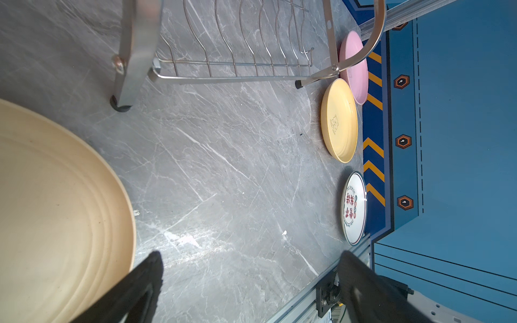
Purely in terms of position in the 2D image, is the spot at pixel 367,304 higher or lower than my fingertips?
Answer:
lower
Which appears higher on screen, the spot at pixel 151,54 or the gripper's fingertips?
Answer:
the spot at pixel 151,54
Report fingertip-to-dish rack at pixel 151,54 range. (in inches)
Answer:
4.4
